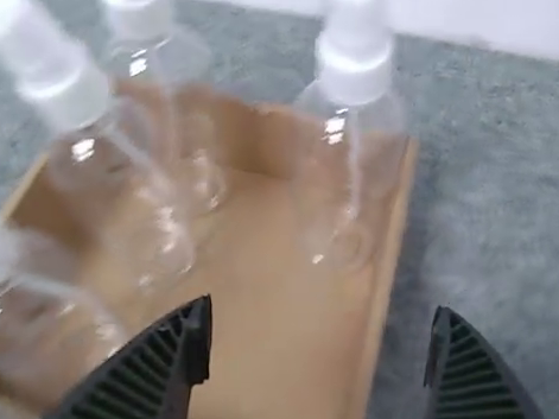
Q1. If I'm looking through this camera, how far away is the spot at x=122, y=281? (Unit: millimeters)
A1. Around 284 millimetres.

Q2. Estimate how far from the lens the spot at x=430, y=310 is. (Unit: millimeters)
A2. Its depth is about 274 millimetres.

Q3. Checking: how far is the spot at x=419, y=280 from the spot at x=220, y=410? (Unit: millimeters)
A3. Around 121 millimetres.

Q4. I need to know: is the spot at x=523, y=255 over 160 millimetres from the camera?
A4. yes

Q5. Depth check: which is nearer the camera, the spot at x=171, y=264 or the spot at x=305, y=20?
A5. the spot at x=171, y=264

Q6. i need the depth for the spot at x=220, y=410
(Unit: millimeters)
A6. 247 millimetres, roughly.

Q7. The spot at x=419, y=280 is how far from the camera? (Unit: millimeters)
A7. It's 284 millimetres away.

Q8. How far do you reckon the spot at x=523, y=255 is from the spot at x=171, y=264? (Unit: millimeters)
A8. About 191 millimetres, straight-line.

